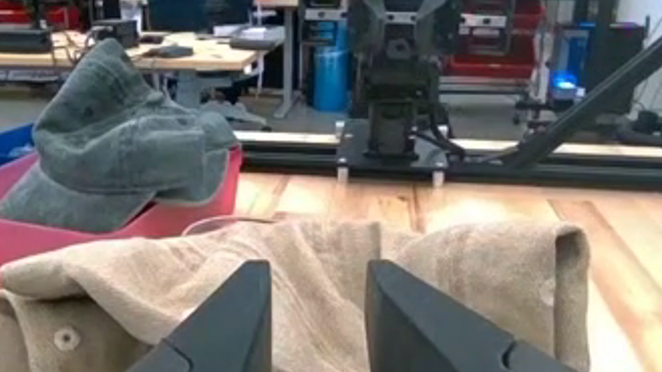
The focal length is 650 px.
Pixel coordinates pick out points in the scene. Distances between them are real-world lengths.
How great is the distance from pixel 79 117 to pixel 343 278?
358 millimetres

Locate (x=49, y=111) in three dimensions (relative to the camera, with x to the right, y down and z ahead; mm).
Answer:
(-235, -62, 520)

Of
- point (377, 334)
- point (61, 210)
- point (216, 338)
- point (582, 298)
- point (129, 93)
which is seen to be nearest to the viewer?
point (216, 338)

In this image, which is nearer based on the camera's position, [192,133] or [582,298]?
[582,298]

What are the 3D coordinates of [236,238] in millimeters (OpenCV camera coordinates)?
(-37, 20, 252)

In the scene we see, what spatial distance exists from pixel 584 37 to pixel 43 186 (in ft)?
13.699

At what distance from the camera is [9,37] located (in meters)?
2.243

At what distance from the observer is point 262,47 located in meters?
2.251

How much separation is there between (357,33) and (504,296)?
1.357 feet

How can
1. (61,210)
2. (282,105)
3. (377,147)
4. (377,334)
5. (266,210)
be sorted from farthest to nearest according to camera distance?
(282,105), (377,147), (266,210), (61,210), (377,334)

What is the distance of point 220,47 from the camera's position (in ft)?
7.439

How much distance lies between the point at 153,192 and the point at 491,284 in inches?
12.72

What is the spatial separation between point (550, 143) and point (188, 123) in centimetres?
43.8

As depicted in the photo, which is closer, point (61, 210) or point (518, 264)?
point (518, 264)

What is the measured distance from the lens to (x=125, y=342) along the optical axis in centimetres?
21.5

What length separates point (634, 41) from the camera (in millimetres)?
3905

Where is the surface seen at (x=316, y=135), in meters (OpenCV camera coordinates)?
(-0.022, -0.068, 0.880)

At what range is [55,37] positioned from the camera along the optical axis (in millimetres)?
2451

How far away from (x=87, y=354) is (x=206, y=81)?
222.9 centimetres

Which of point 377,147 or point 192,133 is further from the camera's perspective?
point 377,147

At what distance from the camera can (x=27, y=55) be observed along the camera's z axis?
222.2 centimetres

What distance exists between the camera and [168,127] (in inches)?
19.93

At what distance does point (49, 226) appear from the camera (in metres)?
0.455
